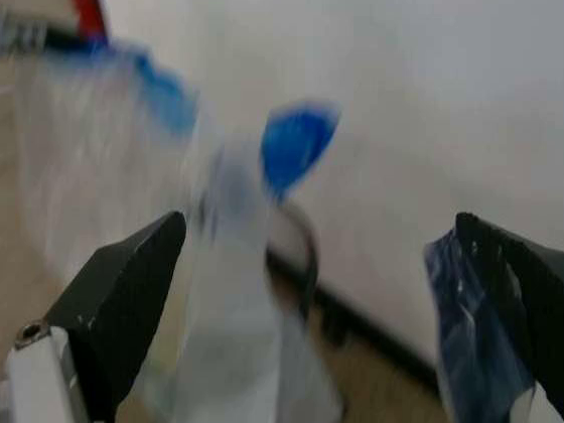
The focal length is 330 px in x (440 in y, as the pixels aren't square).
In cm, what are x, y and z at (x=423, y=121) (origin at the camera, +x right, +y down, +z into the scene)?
(16.5, -7.9, 38.0)

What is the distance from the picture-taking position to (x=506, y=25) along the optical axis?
0.30 m

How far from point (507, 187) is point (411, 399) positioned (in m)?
0.32

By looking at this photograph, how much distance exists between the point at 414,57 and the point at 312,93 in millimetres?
155

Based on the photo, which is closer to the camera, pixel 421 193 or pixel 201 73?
pixel 421 193

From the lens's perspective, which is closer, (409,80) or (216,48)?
(409,80)

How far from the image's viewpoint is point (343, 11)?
15.92 inches

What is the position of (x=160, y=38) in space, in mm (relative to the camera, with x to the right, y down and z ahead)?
(-269, -287, 727)

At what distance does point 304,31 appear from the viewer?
0.46m

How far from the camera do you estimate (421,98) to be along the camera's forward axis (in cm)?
37.4

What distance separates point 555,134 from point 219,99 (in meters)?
0.53

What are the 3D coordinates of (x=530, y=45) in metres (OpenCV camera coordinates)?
(0.224, -0.112, 0.291)

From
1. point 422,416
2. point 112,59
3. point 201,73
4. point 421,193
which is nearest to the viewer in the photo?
point 112,59

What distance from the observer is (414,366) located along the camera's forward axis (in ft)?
1.73

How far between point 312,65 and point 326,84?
2.9 cm

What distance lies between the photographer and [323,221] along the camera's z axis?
1.813 feet

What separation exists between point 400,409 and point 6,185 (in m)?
1.23

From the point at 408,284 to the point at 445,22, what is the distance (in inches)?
10.49

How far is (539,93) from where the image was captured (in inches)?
11.70

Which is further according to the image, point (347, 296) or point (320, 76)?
point (347, 296)

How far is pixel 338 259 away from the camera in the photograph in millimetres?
558

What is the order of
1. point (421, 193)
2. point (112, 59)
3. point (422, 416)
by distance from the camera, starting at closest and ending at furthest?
1. point (112, 59)
2. point (421, 193)
3. point (422, 416)

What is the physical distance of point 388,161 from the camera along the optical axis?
0.43 metres
